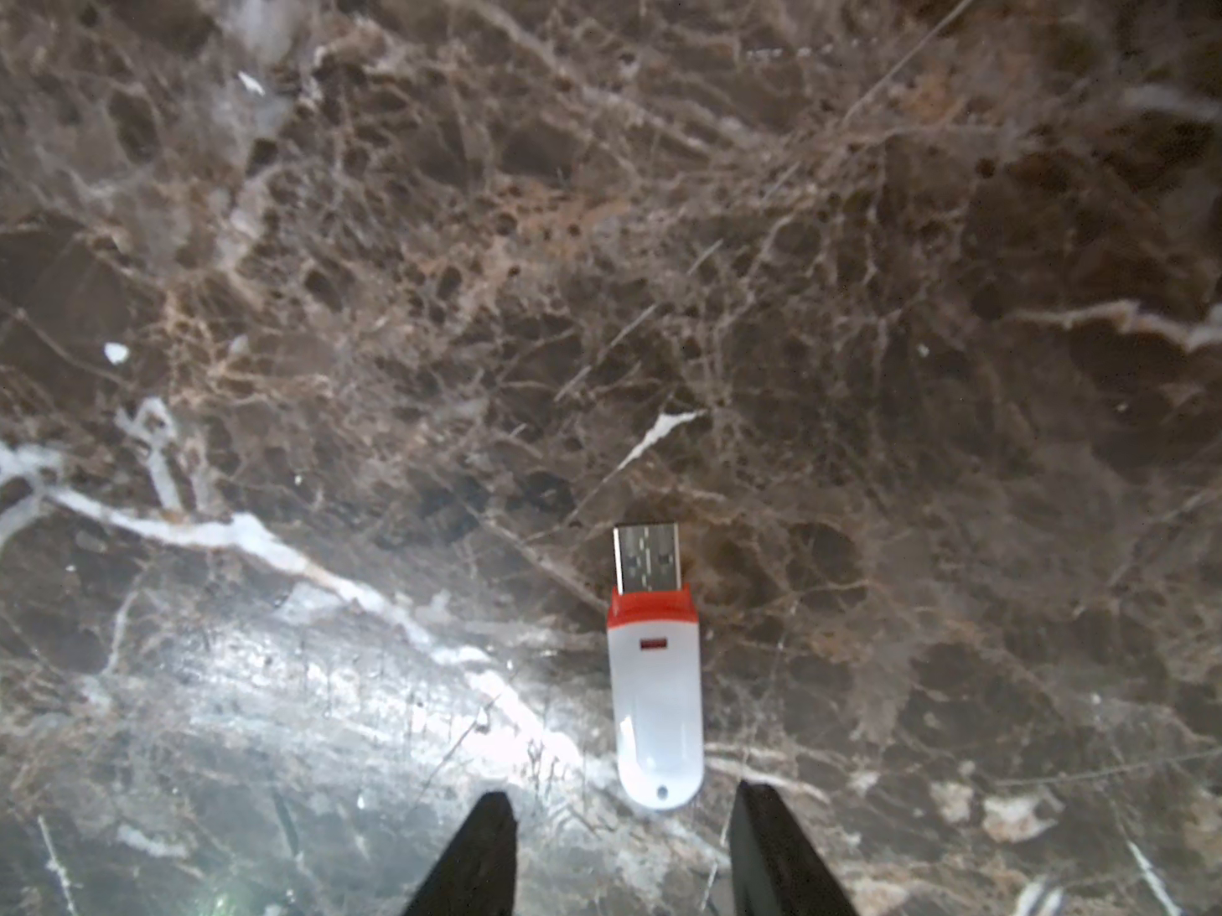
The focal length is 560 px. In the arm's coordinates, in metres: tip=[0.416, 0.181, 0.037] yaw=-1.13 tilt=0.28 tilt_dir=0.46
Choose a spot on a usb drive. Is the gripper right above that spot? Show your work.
Usb drive: at (654, 634)
Spot straight below the gripper: (629, 753)
Offset right in the picture ≈ 0.004 m
Offset up in the picture ≈ 0.025 m
Picture right, in the arm's axes = (cos(yaw), sin(yaw)) = (cos(-1.13), sin(-1.13)) = (0.427, -0.904)
Picture up, in the arm's axes = (-sin(yaw), cos(yaw)) = (0.904, 0.427)
Move = offset right * picture right + offset up * picture up = 0.004 * (0.427, -0.904) + 0.025 * (0.904, 0.427) = (0.024, 0.007) m
Target = tip + move = (0.416, 0.181) + (0.024, 0.007) = (0.440, 0.188) m
Distance to move = sqrt(0.024^2 + 0.007^2) = 0.025 m
Lined up (within 0.02 m)? 0.025 >= 0.02, so no
